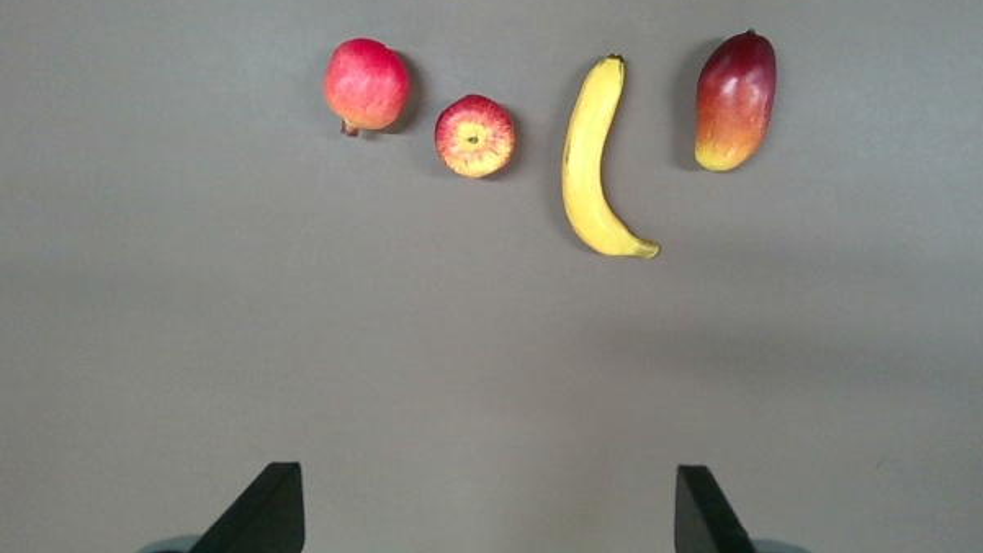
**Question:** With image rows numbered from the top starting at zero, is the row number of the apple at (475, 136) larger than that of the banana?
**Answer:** no

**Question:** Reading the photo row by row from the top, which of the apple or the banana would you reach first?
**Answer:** the apple

